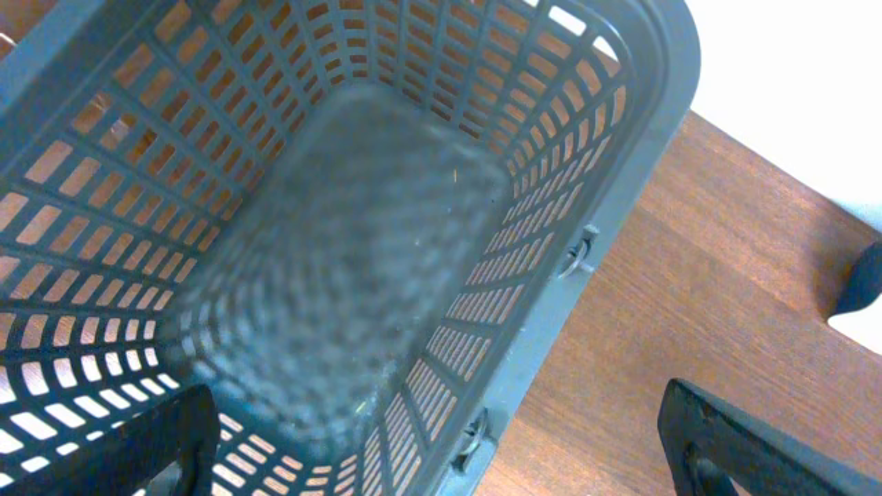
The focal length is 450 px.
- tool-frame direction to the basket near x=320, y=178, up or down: down
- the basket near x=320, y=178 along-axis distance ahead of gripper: 15.5 inches
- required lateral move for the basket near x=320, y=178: left
